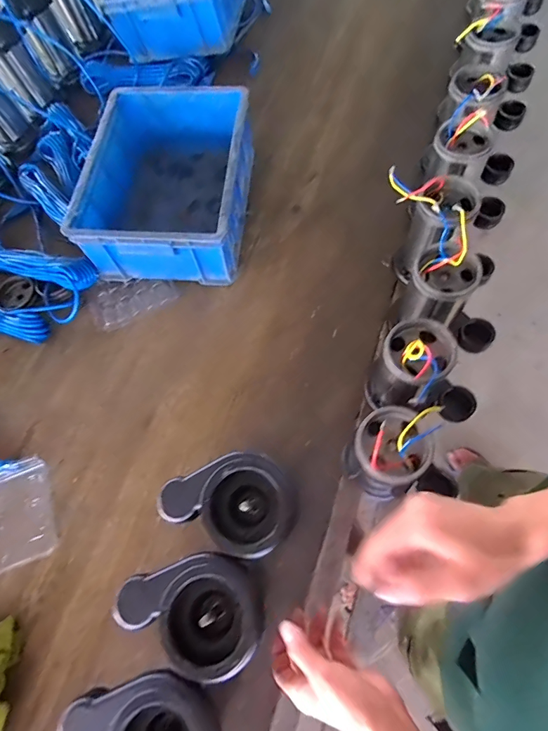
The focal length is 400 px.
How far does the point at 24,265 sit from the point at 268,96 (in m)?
0.74

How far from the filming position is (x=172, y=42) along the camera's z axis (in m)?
1.03

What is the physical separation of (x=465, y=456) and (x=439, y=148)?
41.01 inches

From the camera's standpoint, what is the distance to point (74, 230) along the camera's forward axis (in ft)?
2.33

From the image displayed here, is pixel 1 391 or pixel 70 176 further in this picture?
pixel 70 176

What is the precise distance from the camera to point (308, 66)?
3.476ft

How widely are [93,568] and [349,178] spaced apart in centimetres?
89.8

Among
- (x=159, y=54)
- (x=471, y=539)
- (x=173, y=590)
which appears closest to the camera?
(x=471, y=539)

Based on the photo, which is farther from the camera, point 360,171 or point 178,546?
point 360,171

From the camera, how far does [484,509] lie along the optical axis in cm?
35.0

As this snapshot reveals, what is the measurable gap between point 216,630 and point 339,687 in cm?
16.4

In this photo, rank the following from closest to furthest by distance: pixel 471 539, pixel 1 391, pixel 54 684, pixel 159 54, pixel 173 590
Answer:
pixel 471 539
pixel 173 590
pixel 54 684
pixel 1 391
pixel 159 54

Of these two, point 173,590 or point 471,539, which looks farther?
point 173,590

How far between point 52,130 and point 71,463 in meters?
0.87

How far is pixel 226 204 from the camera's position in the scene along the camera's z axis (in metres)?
0.71

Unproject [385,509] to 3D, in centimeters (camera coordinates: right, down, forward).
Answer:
(17.0, 21.9, 60.9)

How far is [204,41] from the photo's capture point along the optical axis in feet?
3.33

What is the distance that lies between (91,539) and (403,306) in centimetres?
67.9

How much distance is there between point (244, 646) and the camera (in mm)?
430

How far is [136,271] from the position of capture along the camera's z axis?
823mm

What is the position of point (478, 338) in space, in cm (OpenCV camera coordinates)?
(34.6, -4.6, 67.7)

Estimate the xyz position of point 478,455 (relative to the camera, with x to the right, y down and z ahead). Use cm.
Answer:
(69.5, 30.8, 136.0)

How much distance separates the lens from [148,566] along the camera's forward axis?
653 millimetres
